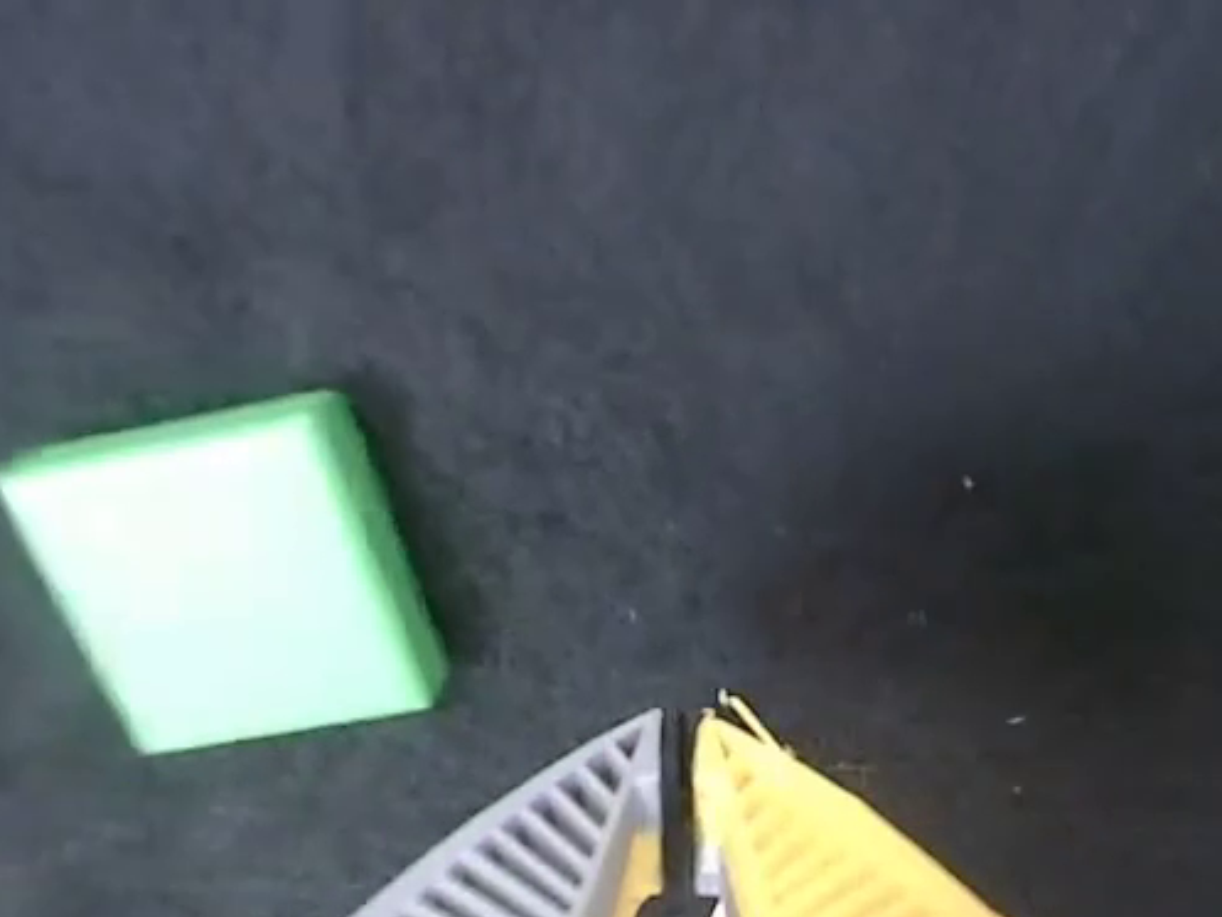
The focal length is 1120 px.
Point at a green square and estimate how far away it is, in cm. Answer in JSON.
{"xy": [222, 559], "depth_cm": 11.6}
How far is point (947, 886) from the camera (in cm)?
10.0
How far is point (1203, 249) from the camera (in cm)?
10.7
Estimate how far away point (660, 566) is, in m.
0.125
